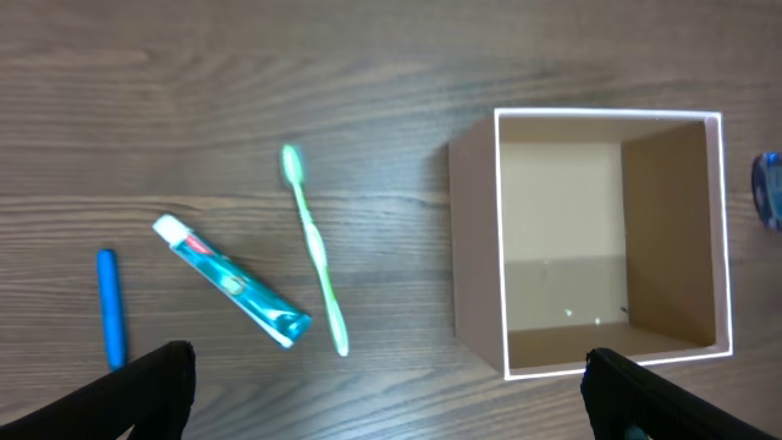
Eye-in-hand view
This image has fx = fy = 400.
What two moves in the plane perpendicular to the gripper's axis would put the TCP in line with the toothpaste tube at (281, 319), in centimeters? Left by 9.3cm, then down by 14.9cm
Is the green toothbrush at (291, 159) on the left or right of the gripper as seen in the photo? Left
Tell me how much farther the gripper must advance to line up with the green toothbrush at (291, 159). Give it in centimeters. About 24.7cm
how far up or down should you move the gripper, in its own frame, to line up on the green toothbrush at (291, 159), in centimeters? Down by 2.7cm
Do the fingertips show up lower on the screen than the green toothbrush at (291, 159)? Yes
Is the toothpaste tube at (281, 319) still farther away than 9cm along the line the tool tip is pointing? Yes
